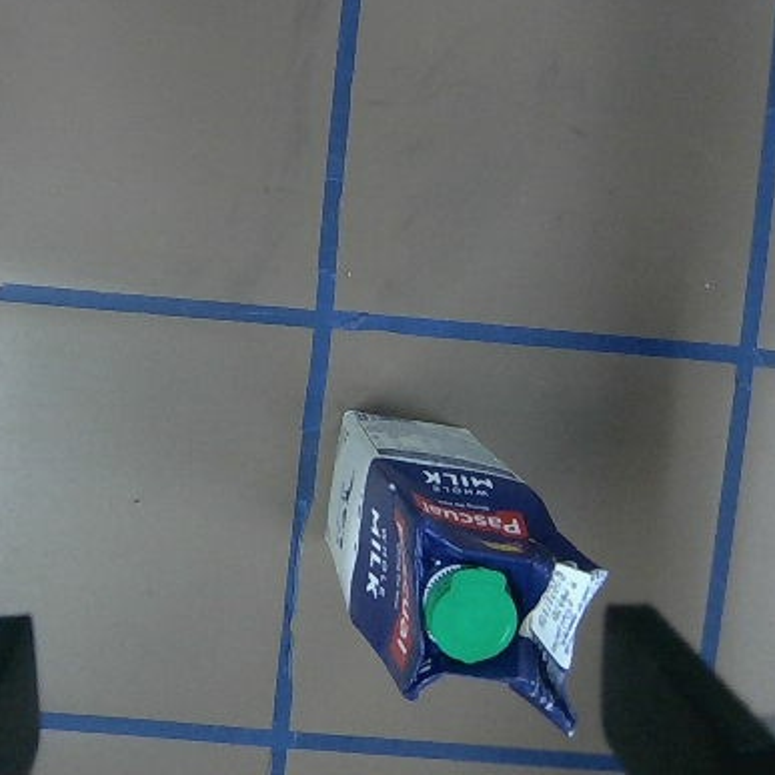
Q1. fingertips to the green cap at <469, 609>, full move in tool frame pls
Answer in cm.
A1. right by 6.6 / down by 6.7 / forward by 15.9

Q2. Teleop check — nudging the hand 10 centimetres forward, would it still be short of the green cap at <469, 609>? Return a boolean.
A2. True

